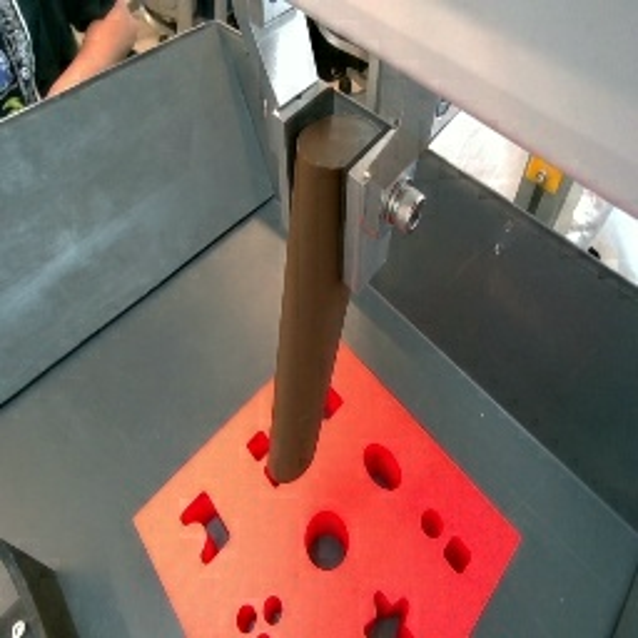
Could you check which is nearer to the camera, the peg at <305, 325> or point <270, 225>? the peg at <305, 325>
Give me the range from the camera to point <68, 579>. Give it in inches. approx. 13.8 in
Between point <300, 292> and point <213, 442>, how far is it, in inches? approx. 9.8 in
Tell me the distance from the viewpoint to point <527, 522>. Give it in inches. approx. 14.4 in
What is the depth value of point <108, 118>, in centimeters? approx. 47.6 cm
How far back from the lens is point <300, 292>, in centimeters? approx. 14.4 cm
